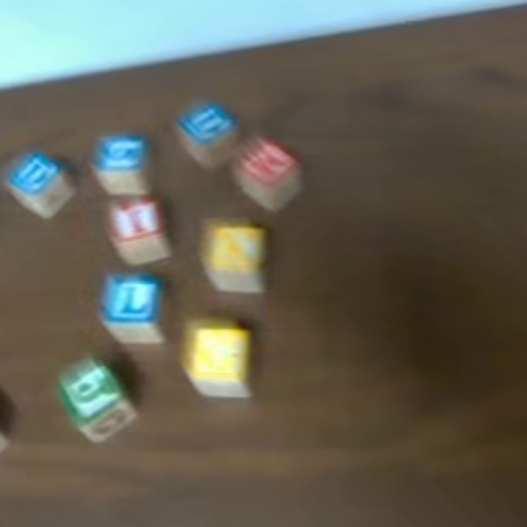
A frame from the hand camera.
<question>Coming at the blue-edged cube seen at <40, 186> from the same side as the yellow block seen at <237, 237>: is that the left or right in the camera image?
A. left B. right</question>
<answer>B. right</answer>
<question>Moving the blue-edged cube seen at <40, 186> away from the photo's centre by pushing: which side is the pusher on, right or left?
A. left B. right</question>
<answer>B. right</answer>
